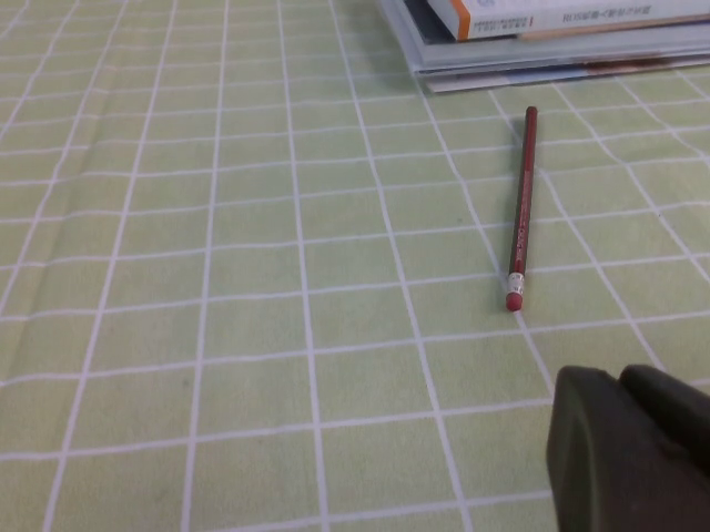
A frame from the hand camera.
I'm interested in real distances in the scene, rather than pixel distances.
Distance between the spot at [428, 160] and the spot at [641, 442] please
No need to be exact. approx 34 cm
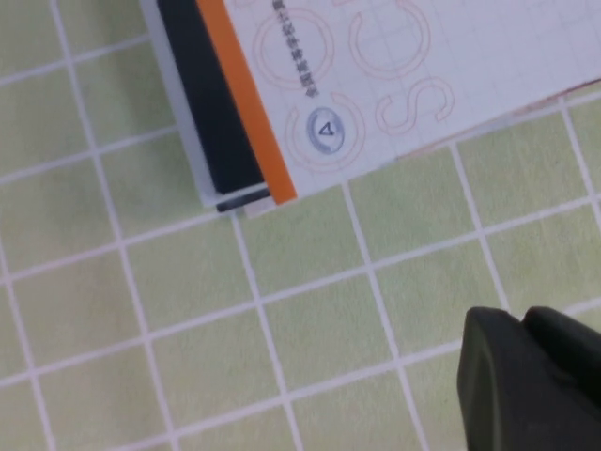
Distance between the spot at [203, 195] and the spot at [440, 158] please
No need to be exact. approx 10 cm
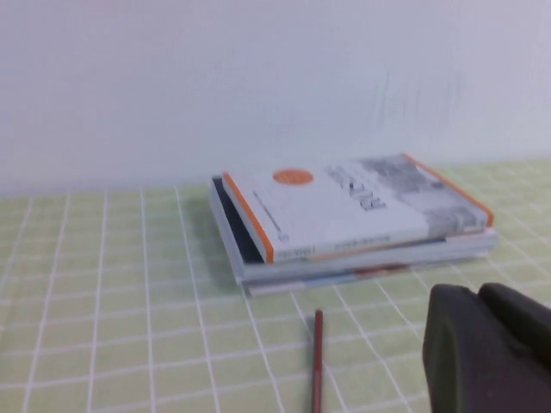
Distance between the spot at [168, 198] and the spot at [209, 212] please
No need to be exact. approx 7 cm
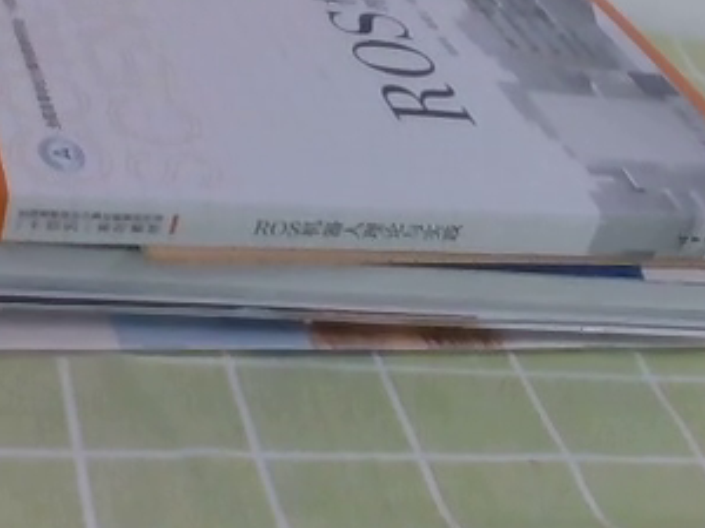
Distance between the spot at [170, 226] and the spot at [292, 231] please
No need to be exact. approx 3 cm
